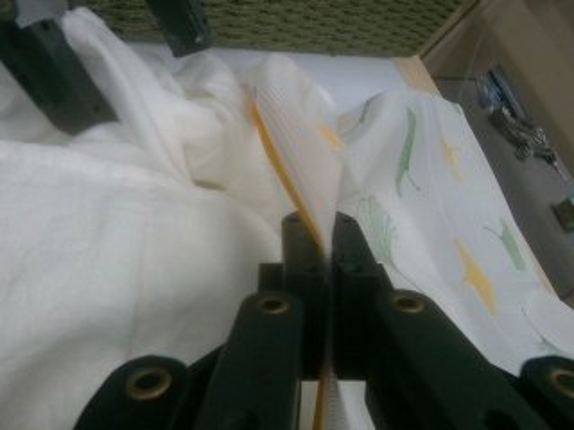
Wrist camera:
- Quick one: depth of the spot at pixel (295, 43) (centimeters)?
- 36.1 cm or so.
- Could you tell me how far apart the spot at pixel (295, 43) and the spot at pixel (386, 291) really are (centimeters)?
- It comes to 33.5 cm.
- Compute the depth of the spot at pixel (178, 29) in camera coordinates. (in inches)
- Its depth is about 7.6 in.
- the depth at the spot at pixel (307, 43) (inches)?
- Its depth is about 14.5 in.
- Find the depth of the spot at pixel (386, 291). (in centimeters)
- It's about 7.5 cm away.
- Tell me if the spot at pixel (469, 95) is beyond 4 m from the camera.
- no
